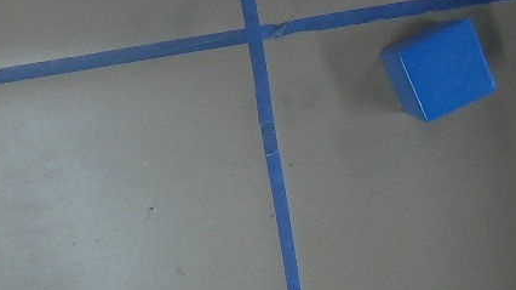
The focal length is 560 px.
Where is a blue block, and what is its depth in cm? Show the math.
Location: (439, 68)
Edge pixels: (396, 89), (482, 51)
Size in pixels = sqrt((482 - 396)^2 + (89 - 51)^2) = 94 px
True size ≈ 5.9 cm
Distance = focal length * true size / size in pixels = 560 * 5.9 / 94 = 35.1 cm
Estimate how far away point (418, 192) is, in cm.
41.8
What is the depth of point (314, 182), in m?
0.412
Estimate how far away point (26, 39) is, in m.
0.378
